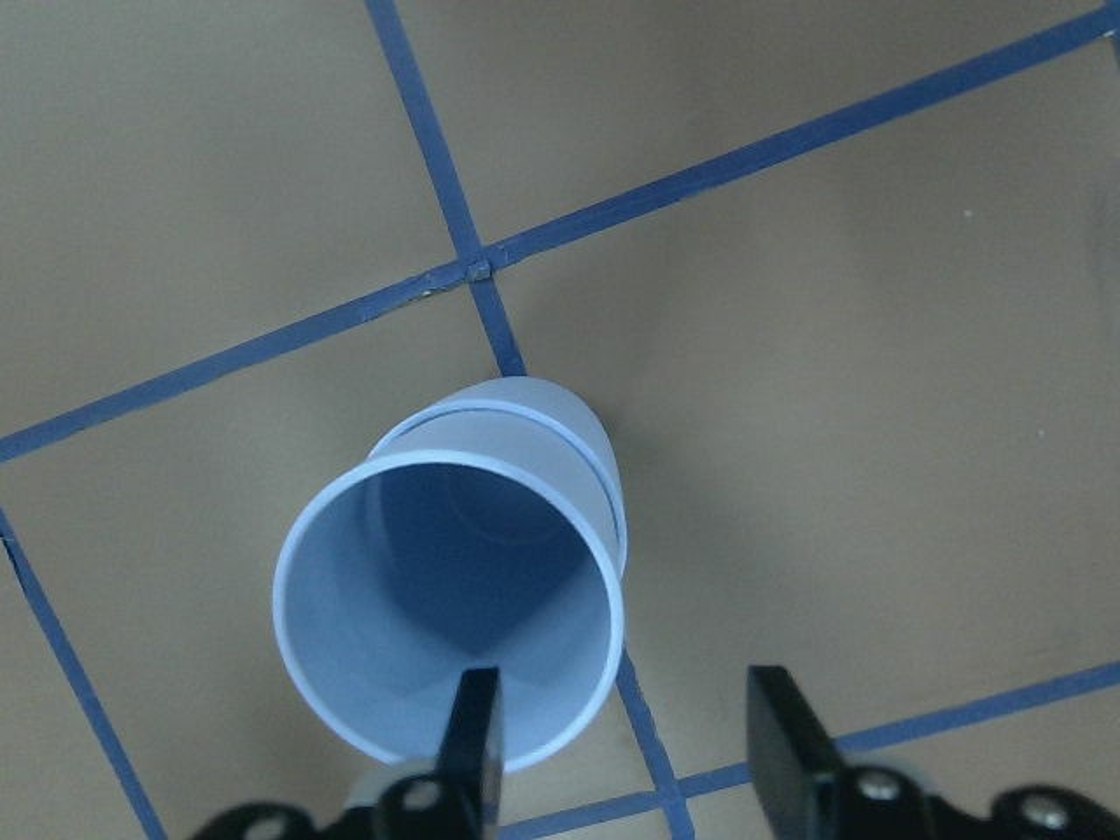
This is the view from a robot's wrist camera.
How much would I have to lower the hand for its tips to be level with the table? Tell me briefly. The fingertips are 16.6cm off the table.
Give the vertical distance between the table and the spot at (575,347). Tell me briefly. Measured up from the table, the spot at (575,347) is at 0.0cm.
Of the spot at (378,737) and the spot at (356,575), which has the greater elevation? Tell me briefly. The one that's higher is the spot at (378,737).
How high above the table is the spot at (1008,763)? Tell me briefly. Measured up from the table, the spot at (1008,763) is at 0.0cm.
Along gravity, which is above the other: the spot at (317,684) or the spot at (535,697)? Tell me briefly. The one that's higher is the spot at (317,684).
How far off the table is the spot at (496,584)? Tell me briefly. Relative to the table, the height of the spot at (496,584) is 5.5cm.
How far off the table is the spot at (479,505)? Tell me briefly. Measured up from the table, the spot at (479,505) is at 1.6cm.
